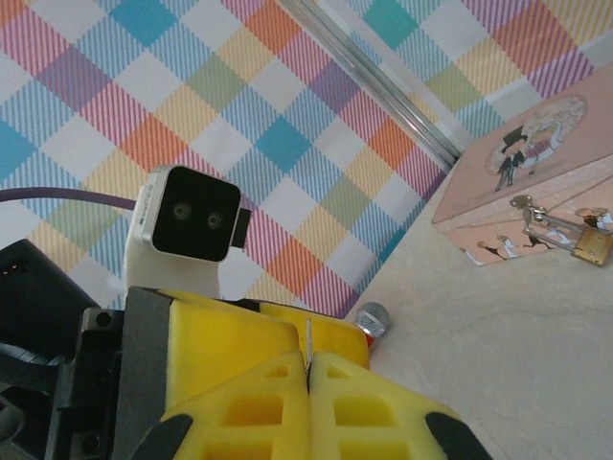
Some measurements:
nearest to cam (the spot at <110, 425>|the spot at <82, 141>) ... The spot at <110, 425>.
3D dist the spot at <110, 425> to the spot at <576, 318> ... 0.368 metres.
camera range to the spot at <181, 40> ... 0.725 metres.
the spot at <557, 259> z distance from camera ... 0.392 metres.
camera range to the spot at <406, 217> ... 0.838 metres.
lens-to-spot at <576, 318> distance ... 0.330 metres.
point-to-point distance the spot at <606, 262>–the spot at <82, 141> ... 0.766 metres.
